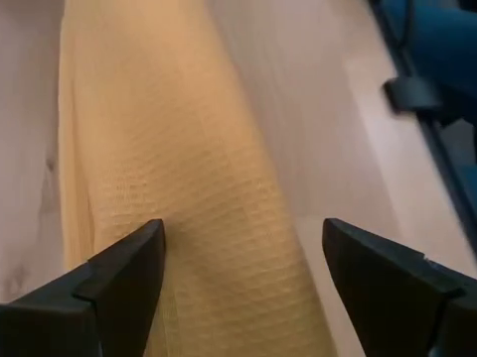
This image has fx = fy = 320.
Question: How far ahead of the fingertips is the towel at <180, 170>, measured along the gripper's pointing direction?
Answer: 2.5 centimetres

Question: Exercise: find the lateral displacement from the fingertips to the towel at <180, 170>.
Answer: 2.3 centimetres left

